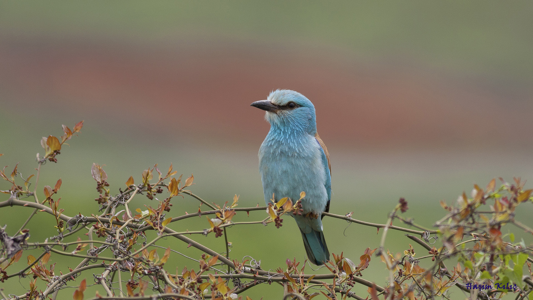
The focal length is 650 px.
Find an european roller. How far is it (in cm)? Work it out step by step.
Pixel: (296, 165)
Edges: (279, 89), (319, 264)
Size in the image = √((319 − 279)² + (264 − 89)²) = 180 px
Physical size ≈ 27.0 cm
Distance = focal length × physical size ÷ size in the image = 650 × 27.0 ÷ 180 = 97.5 cm
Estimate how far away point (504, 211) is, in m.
0.572
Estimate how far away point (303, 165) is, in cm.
95.0
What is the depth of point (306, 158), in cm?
95.7
